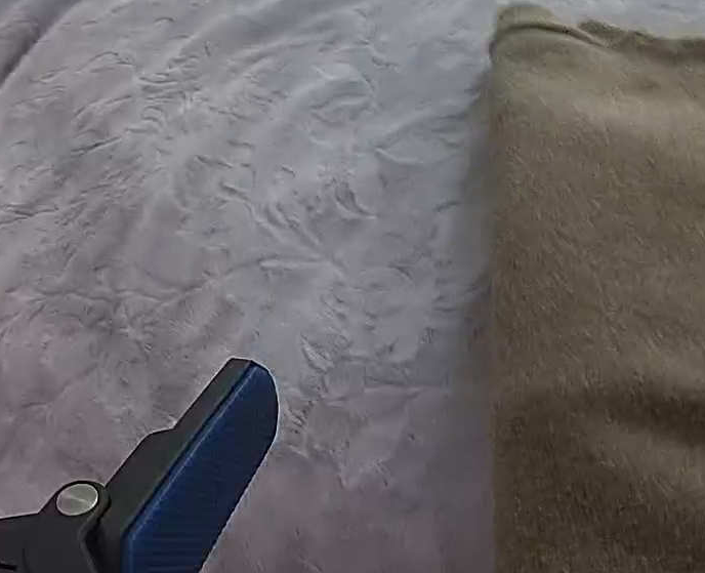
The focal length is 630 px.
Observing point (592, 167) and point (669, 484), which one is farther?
point (592, 167)

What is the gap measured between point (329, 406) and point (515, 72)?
0.17m

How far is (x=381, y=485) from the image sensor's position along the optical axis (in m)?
0.23

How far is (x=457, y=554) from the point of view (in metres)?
0.21

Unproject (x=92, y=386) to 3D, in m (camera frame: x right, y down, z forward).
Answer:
(-0.135, 0.054, 0.305)

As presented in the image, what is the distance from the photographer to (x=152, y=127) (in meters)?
0.39

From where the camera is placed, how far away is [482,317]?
0.843 ft

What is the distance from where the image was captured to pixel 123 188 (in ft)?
1.22

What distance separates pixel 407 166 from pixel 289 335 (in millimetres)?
101

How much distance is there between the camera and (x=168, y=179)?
0.36m

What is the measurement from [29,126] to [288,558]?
0.38 meters

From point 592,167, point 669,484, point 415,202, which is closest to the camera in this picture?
point 669,484

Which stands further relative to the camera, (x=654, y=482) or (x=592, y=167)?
(x=592, y=167)

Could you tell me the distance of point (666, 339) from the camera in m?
0.18

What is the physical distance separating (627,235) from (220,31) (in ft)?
1.12

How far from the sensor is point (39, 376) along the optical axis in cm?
32.0

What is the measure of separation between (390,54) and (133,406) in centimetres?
24.1

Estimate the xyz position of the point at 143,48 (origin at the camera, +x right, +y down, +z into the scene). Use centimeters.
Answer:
(-17.0, -17.1, 45.2)

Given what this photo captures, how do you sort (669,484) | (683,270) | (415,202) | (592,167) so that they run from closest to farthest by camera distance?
(669,484) → (683,270) → (592,167) → (415,202)

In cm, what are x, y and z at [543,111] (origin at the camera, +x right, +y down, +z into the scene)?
(8.0, -7.4, 25.3)

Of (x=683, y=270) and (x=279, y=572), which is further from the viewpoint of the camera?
(x=279, y=572)

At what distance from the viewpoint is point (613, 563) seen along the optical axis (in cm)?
14.7

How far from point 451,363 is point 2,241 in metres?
0.31
